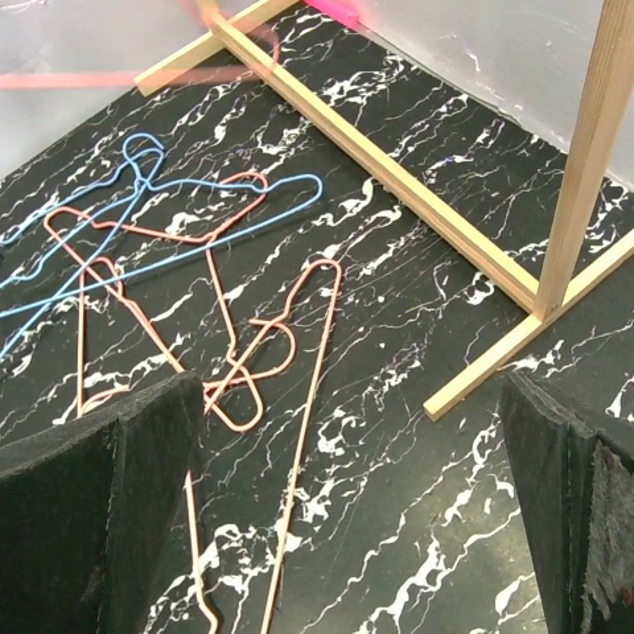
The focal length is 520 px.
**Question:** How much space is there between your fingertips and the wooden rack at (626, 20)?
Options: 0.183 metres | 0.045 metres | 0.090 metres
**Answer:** 0.183 metres

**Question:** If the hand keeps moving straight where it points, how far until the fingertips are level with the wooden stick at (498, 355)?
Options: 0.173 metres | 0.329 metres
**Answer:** 0.173 metres

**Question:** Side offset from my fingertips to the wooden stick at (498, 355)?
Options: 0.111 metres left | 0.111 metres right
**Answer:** 0.111 metres right

